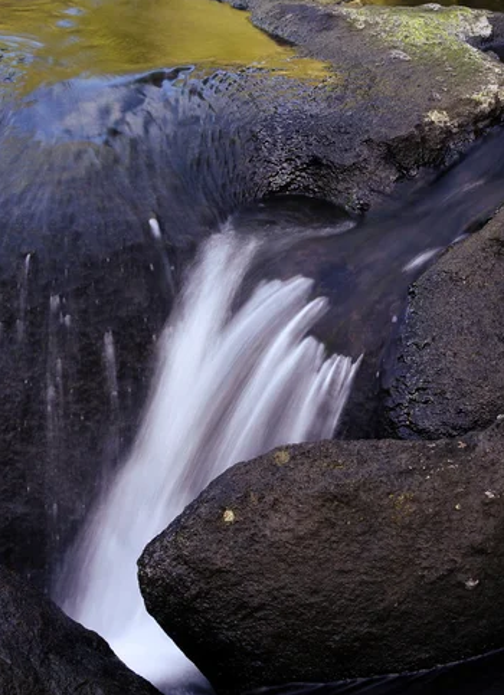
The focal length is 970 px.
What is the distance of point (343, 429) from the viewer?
3.66 m

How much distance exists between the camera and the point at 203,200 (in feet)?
15.5

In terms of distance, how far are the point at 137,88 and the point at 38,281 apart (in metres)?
2.16

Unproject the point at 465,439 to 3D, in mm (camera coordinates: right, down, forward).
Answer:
(692, 298, 3132)

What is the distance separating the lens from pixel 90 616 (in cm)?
380

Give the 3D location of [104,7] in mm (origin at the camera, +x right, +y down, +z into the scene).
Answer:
(-1176, -2708, 7684)

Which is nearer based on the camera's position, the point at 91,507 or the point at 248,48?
the point at 91,507

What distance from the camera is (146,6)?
769 centimetres

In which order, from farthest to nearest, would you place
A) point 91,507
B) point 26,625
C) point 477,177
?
point 477,177 → point 91,507 → point 26,625

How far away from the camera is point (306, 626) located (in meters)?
3.04

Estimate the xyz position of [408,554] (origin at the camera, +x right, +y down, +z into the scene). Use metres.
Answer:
(0.48, 0.64, 2.99)

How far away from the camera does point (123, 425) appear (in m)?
4.04

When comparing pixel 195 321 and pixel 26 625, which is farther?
pixel 195 321

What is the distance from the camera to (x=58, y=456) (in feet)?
13.1

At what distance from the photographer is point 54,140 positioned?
516 centimetres

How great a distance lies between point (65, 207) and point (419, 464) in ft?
7.26

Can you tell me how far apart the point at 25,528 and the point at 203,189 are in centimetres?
188

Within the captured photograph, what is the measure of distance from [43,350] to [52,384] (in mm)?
152

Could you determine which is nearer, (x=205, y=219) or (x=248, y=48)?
(x=205, y=219)

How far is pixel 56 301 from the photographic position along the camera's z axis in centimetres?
412

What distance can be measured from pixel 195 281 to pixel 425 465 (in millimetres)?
1593

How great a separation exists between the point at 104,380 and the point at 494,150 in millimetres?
2429

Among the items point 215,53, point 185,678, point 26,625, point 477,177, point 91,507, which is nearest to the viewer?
point 26,625
